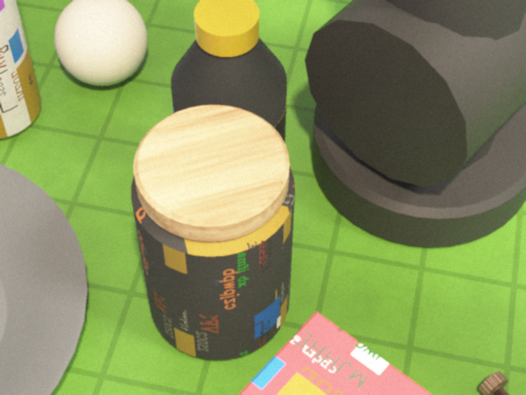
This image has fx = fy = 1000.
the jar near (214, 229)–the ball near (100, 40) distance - 211 mm.
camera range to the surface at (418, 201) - 533 mm.
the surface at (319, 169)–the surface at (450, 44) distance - 134 mm.
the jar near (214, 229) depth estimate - 420 mm.
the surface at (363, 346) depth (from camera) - 294 mm.
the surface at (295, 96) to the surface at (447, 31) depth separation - 163 mm.
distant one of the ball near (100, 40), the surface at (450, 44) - The ball near (100, 40).
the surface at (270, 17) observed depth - 667 mm.
